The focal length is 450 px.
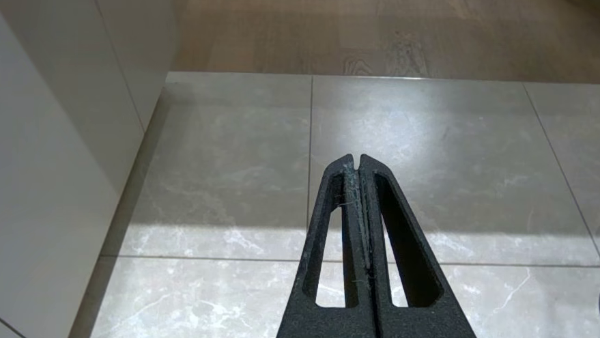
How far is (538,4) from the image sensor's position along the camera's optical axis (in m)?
1.642

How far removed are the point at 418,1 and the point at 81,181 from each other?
1361mm

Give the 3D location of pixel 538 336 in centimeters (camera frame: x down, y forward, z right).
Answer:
(30.3, 77.2, 43.2)

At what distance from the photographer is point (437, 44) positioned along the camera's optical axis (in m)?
1.444

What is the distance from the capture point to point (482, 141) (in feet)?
3.692

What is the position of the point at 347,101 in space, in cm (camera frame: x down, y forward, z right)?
(-18.3, 122.5, 12.8)

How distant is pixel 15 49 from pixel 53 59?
0.274ft

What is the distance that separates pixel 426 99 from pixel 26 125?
972mm

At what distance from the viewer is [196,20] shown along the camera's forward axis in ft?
5.035

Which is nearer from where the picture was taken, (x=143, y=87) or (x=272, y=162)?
(x=143, y=87)

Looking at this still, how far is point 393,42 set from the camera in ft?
4.727

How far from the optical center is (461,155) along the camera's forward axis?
3.575 feet

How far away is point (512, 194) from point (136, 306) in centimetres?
83.6

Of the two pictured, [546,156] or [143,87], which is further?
[546,156]

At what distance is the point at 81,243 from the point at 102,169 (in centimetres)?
13.8

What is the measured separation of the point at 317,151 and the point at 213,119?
0.288 meters

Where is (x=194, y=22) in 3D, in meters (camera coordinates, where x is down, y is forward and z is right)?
(-0.483, 1.520, -0.351)

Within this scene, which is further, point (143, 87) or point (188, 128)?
point (188, 128)

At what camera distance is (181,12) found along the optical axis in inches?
61.79

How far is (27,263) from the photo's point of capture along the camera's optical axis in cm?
58.2

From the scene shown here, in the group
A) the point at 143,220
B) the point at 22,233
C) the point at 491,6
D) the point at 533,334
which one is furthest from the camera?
the point at 491,6

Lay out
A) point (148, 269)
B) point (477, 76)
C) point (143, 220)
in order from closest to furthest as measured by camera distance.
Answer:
point (148, 269) < point (143, 220) < point (477, 76)

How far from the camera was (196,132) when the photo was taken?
44.82 inches
